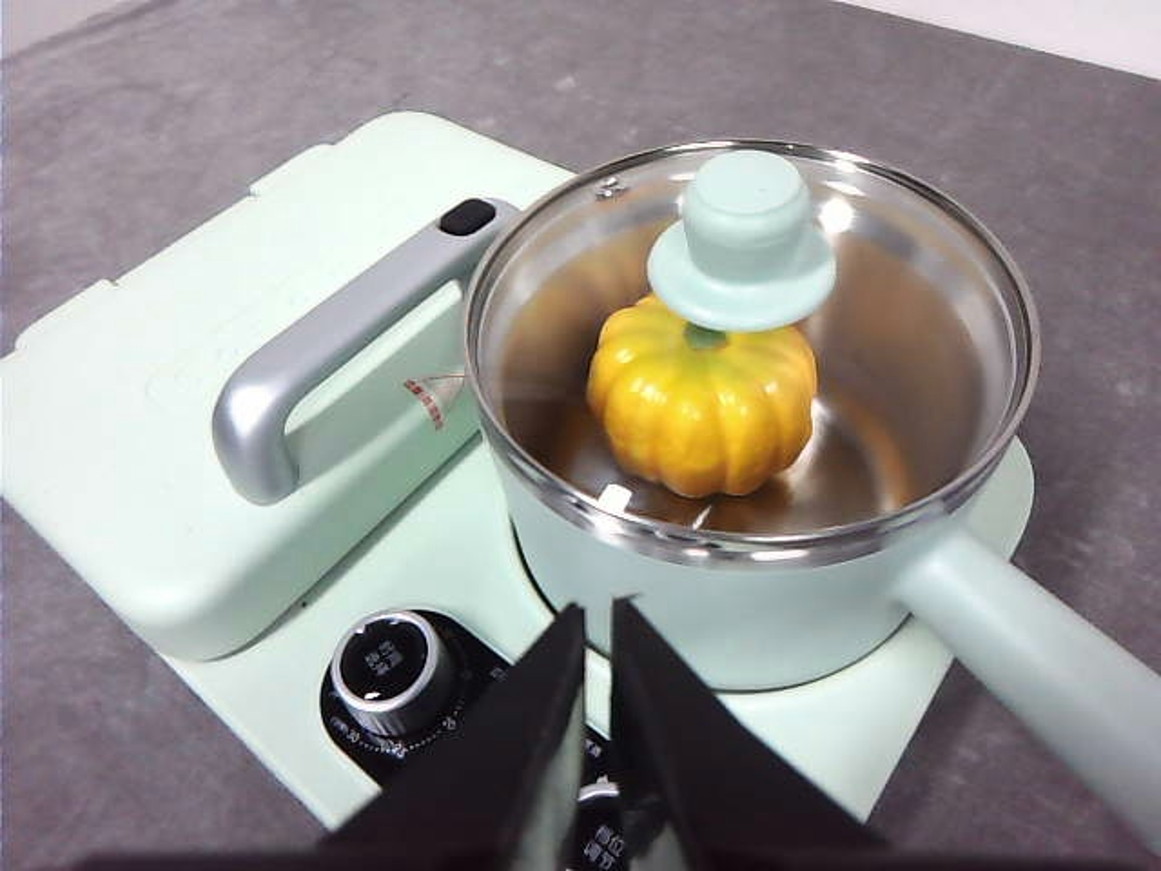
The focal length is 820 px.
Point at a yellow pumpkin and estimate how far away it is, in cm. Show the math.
Location: (702, 409)
Edges: (589, 377), (810, 428)
Apparent size = sqrt((810 - 589)^2 + (428 - 377)^2) = 227 px
Real size ≈ 7.8 cm
Distance = focal length * real size / apparent size = 820 * 7.8 / 227 = 28.2 cm
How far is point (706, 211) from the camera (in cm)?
19.9
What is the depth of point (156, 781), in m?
0.31
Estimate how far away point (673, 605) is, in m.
0.21
